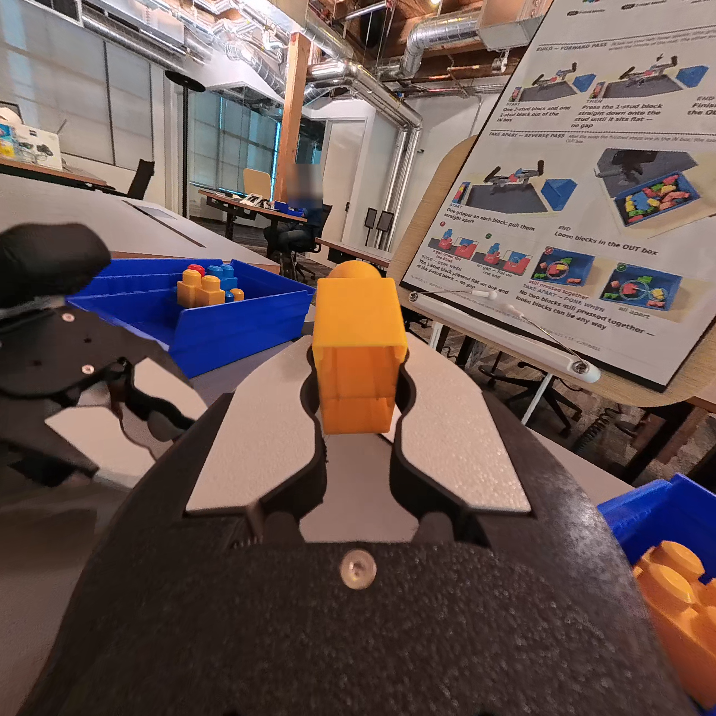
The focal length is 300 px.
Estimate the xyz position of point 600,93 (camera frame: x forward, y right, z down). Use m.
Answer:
(0.310, 0.250, -0.273)

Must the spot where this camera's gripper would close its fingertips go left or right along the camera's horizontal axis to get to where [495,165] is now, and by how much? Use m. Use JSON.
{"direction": "right", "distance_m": 0.164}

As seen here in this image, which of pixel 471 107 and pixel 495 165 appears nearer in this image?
pixel 495 165

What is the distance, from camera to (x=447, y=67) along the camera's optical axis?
3600mm

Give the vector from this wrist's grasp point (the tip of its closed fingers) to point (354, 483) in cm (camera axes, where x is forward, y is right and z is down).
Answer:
(16.1, -0.3, 13.5)

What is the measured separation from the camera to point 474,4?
3.15 m

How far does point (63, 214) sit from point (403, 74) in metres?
4.44

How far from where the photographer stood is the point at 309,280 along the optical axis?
4.37 m

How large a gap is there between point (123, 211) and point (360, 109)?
16.648 feet

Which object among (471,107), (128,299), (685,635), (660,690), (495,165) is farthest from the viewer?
(471,107)

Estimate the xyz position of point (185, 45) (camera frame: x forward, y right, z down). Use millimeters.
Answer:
(4512, -2596, -4697)

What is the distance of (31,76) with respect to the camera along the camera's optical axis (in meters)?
4.48

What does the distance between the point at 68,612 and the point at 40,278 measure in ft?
0.52

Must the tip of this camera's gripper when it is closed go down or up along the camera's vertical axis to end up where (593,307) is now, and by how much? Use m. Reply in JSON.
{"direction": "up", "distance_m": 0.038}

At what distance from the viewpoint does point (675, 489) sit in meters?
0.27

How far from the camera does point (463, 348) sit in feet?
6.54

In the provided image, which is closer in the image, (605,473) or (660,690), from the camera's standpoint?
(660,690)

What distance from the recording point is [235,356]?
45.5 cm

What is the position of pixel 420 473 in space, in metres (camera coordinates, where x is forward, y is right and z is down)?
(0.069, 0.014, 0.027)

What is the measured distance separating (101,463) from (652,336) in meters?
0.41

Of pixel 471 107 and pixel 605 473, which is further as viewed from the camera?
pixel 471 107

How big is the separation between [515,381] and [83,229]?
2.51 m

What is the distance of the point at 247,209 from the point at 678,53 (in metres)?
3.27

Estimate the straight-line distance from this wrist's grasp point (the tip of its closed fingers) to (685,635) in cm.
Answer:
29.9

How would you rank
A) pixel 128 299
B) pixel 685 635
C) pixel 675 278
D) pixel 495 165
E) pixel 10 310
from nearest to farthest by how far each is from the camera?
pixel 10 310 < pixel 685 635 < pixel 675 278 < pixel 495 165 < pixel 128 299

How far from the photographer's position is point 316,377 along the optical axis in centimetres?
10.7

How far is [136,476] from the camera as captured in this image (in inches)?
7.30
